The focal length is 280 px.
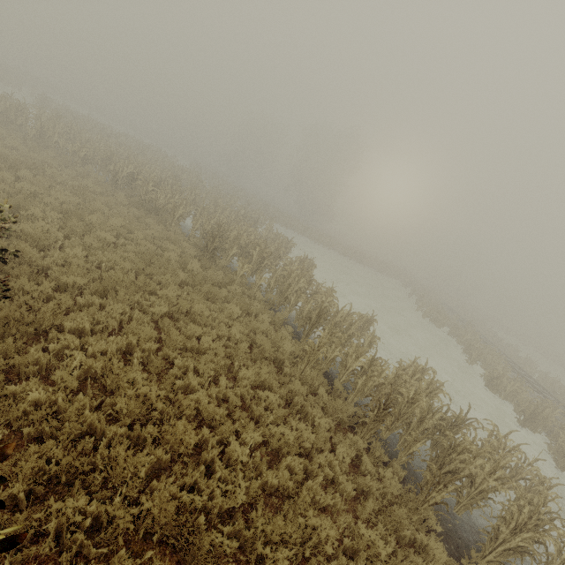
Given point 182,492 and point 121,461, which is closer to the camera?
point 121,461

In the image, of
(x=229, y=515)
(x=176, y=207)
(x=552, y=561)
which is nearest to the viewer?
(x=229, y=515)

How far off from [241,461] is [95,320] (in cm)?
461

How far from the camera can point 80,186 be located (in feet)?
42.7

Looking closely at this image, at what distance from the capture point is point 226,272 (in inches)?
513

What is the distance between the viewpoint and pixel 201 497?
425 centimetres

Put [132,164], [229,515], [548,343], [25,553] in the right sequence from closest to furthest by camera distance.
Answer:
[25,553], [229,515], [132,164], [548,343]

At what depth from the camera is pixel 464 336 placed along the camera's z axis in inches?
965

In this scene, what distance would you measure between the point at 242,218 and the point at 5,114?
15.7 m

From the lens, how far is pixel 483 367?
21.4m

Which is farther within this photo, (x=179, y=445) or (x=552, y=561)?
(x=552, y=561)

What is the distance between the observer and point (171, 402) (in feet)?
18.1

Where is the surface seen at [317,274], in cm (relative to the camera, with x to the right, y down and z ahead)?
(298, -64, 2414)

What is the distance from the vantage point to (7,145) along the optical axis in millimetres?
14344

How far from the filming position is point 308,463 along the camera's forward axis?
5816 millimetres

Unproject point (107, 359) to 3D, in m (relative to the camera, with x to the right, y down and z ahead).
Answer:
(-3.39, 1.50, 5.47)

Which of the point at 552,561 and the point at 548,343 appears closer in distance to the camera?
the point at 552,561

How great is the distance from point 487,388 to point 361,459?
50.2 ft

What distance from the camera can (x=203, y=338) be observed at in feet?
25.0
